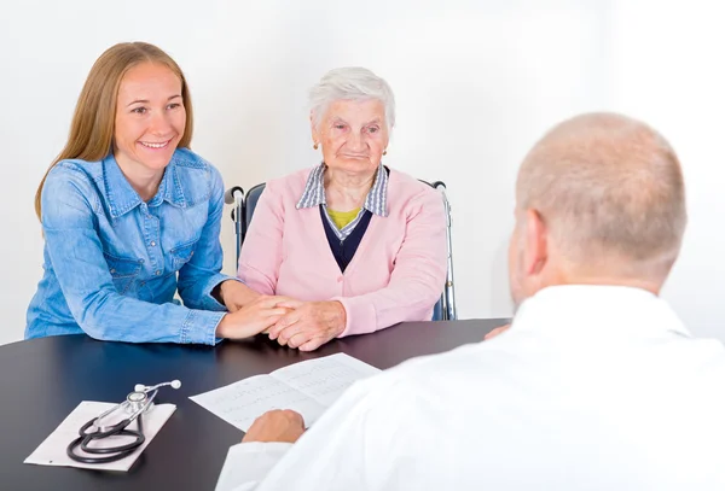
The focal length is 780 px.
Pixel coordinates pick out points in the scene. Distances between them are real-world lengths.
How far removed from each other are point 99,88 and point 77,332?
0.64 meters

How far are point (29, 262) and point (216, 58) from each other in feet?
3.99

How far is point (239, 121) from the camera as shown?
130 inches

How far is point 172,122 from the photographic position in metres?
2.05

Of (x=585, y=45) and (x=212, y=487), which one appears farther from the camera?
(x=585, y=45)

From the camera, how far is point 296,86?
3.27 metres

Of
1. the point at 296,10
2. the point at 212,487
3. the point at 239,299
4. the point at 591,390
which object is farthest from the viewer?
the point at 296,10

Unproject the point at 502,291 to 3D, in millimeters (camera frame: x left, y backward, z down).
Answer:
(-633, -3545, 208)

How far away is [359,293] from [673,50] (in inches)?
71.8

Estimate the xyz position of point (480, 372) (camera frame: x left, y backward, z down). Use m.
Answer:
(-0.12, -0.81, 0.13)

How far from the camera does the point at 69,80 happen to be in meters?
3.23

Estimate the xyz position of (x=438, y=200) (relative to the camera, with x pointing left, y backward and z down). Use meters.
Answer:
(-0.23, -2.33, -0.13)

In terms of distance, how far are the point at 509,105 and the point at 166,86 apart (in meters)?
1.70

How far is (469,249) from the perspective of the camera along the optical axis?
11.4 feet

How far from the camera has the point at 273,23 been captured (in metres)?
3.22

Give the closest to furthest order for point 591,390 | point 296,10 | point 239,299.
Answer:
point 591,390 < point 239,299 < point 296,10

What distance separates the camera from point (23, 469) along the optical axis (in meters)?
1.21

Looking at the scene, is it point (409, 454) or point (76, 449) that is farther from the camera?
point (76, 449)

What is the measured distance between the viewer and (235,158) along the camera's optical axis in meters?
3.36

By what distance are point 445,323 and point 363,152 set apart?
63 centimetres

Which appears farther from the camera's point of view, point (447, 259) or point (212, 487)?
point (447, 259)

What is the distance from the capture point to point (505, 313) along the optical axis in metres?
3.57

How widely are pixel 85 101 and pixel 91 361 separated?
685 millimetres
